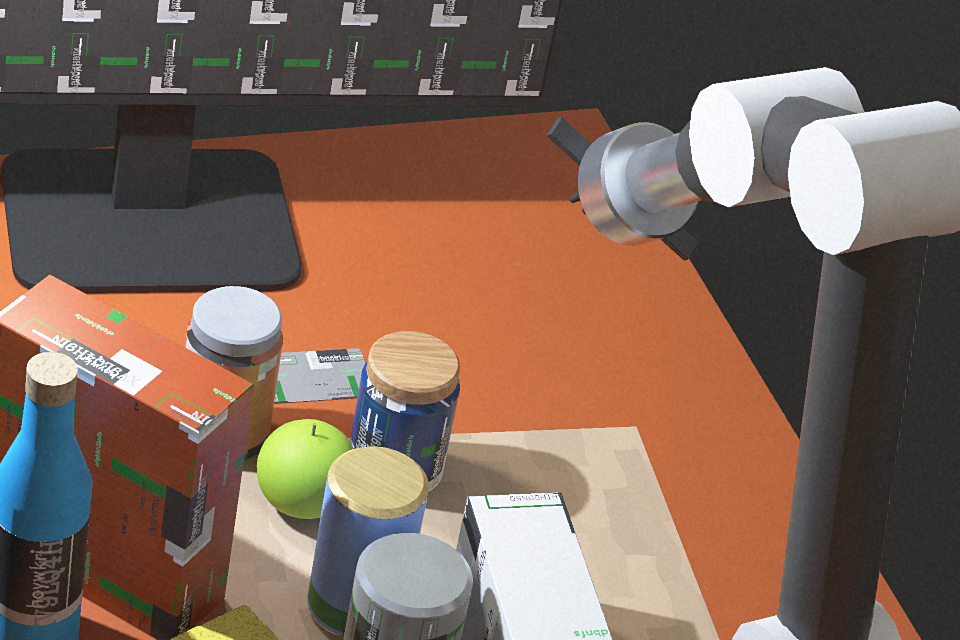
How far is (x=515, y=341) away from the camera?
204.8cm

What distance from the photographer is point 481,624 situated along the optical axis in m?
1.745

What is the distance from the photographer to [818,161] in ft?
4.924

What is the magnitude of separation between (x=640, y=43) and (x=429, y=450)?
6.317ft

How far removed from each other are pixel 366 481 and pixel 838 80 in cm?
39.4

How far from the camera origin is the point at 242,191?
2121 millimetres

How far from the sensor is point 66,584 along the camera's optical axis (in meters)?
1.684

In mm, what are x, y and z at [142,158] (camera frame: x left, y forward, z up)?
(258, 2052, 124)

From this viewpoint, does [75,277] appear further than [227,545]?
Yes

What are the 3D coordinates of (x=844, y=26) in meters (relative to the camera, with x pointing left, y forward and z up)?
(-0.521, 3.831, 0.419)

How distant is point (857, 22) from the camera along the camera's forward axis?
12.615 ft

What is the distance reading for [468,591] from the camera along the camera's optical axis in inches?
66.34

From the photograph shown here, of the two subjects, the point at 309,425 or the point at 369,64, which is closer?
the point at 309,425

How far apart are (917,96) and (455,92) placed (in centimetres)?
178.2

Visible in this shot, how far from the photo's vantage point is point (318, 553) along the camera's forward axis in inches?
69.28

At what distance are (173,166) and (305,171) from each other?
14.3cm
